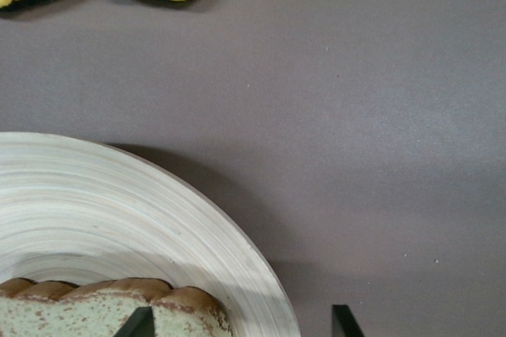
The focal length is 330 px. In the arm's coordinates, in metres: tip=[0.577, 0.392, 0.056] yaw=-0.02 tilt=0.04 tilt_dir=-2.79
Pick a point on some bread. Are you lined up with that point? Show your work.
Bread: at (47, 321)
Going straight down, the gripper lands at: (246, 299)
Gap right in the image ≈ -0.112 m
Gap up in the image ≈ -0.012 m
Image right, in the arm's axes = (cos(yaw), sin(yaw)) = (cos(-0.02), sin(-0.02)) = (1.000, -0.020)
Image up, in the arm's axes = (-sin(yaw), cos(yaw)) = (0.020, 1.000)
Move = gap right × image right + gap up × image up = -0.112 × (1.000, -0.020) + (-0.012) × (0.020, 1.000) = (-0.112, -0.010) m
Target = tip + move = (0.577, 0.392) + (-0.112, -0.010) = (0.465, 0.382) m
Length of the move = √((-0.112)² + (-0.010)²) = 0.112 m
Lined up (within 0.02 m)? 0.112 ≥ 0.02, so no
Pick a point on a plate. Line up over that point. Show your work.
Plate: at (84, 212)
Going straight down, the gripper lands at: (246, 299)
Gap right in the image ≈ -0.087 m
Gap up in the image ≈ 0.049 m
Image right, in the arm's axes = (cos(yaw), sin(yaw)) = (cos(-0.02), sin(-0.02)) = (1.000, -0.020)
Image up, in the arm's axes = (-sin(yaw), cos(yaw)) = (0.020, 1.000)
Move = gap right × image right + gap up × image up = -0.087 × (1.000, -0.020) + 0.049 × (0.020, 1.000) = (-0.086, 0.051) m
Target = tip + move = (0.577, 0.392) + (-0.086, 0.051) = (0.491, 0.443) m
Length of the move = √((-0.086)² + 0.051²) = 0.100 m
Lined up to begin with (within 0.02 m)? 0.100 ≥ 0.02, so no
